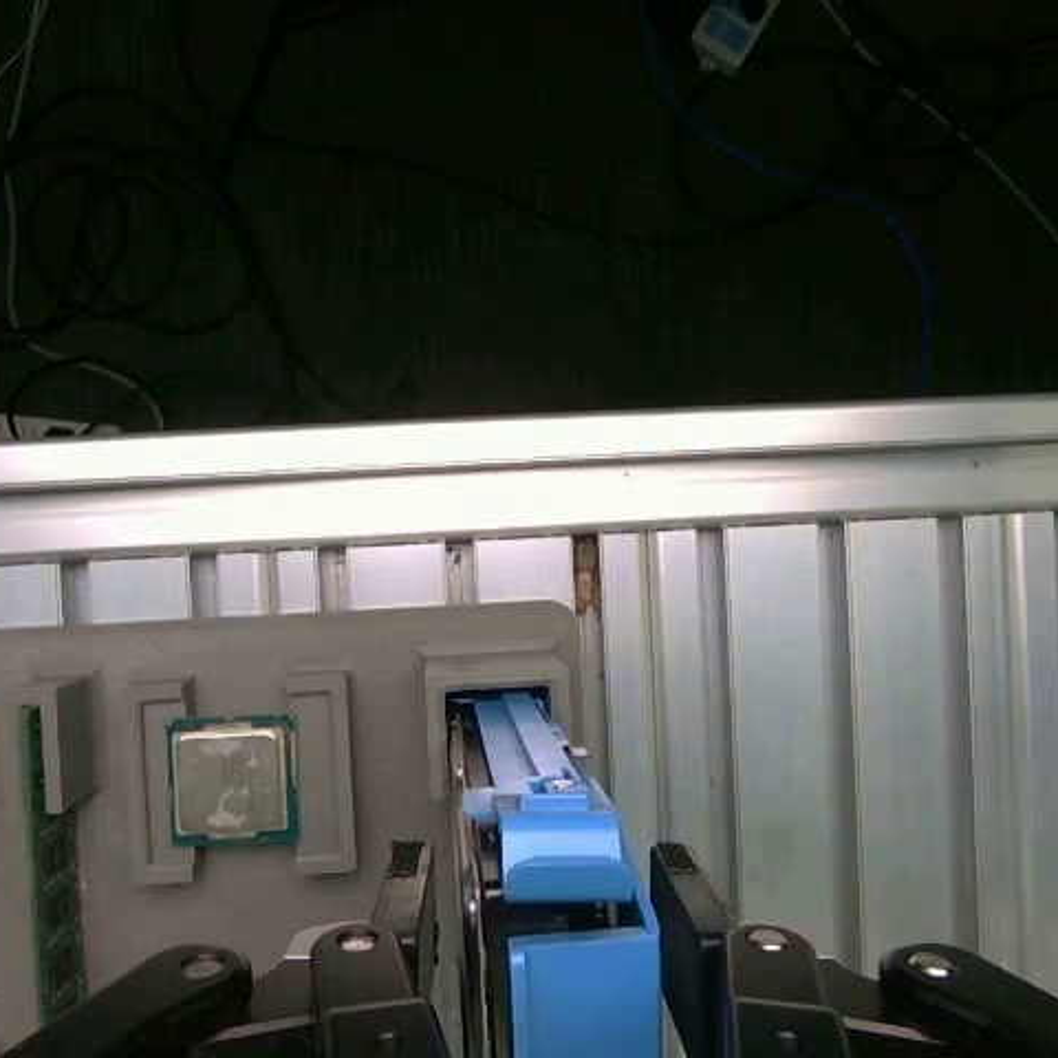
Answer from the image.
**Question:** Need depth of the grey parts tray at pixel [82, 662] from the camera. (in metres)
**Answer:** 0.259 metres.

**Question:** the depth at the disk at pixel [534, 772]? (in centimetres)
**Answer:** 15.7 centimetres.

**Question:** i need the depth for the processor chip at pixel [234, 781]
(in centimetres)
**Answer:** 25.0 centimetres.

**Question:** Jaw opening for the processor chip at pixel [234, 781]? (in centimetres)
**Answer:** 3.7 centimetres.

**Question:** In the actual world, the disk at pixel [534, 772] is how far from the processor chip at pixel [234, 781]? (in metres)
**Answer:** 0.128 metres.

